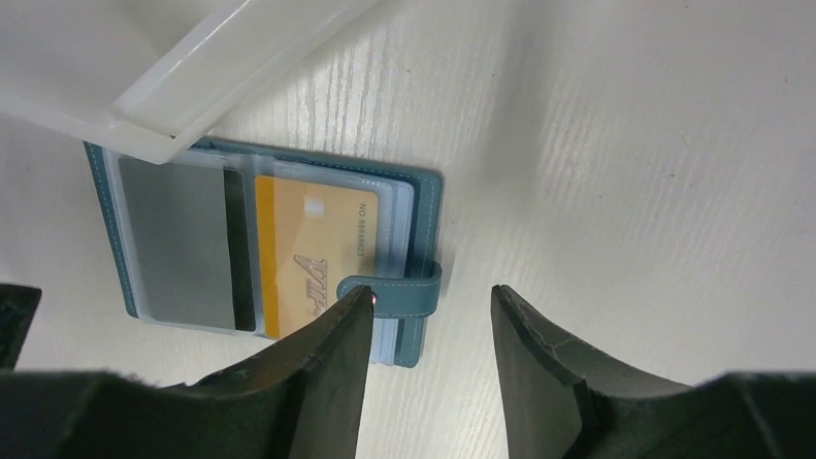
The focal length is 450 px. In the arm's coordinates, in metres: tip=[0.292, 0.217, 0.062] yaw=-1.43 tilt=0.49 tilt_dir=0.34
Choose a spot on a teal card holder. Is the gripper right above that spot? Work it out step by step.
Teal card holder: at (409, 293)
Going straight down, the gripper lands at: (444, 232)
Error right in the image ≈ -0.013 m
Error up in the image ≈ -0.021 m
Image right, in the arm's axes = (cos(yaw), sin(yaw)) = (cos(-1.43), sin(-1.43)) = (0.140, -0.990)
Image up, in the arm's axes = (-sin(yaw), cos(yaw)) = (0.990, 0.140)
Move = error right × image right + error up × image up = -0.013 × (0.140, -0.990) + (-0.021) × (0.990, 0.140) = (-0.023, 0.010) m
New position = tip + move = (0.292, 0.217) + (-0.023, 0.010) = (0.269, 0.227) m
Distance to move = √((-0.023)² + 0.010²) = 0.025 m
Lined up (within 0.02 m)? 0.025 ≥ 0.02, so no
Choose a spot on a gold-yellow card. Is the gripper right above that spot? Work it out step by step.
Gold-yellow card: at (317, 218)
Going straight down, the gripper lands at: (444, 232)
Error right in the image ≈ -0.056 m
Error up in the image ≈ 0.007 m
Image right, in the arm's axes = (cos(yaw), sin(yaw)) = (cos(-1.43), sin(-1.43)) = (0.140, -0.990)
Image up, in the arm's axes = (-sin(yaw), cos(yaw)) = (0.990, 0.140)
Move = error right × image right + error up × image up = -0.056 × (0.140, -0.990) + 0.007 × (0.990, 0.140) = (-0.001, 0.056) m
New position = tip + move = (0.292, 0.217) + (-0.001, 0.056) = (0.291, 0.273) m
Distance to move = √((-0.001)² + 0.056²) = 0.056 m
Lined up (within 0.02 m)? 0.056 ≥ 0.02, so no
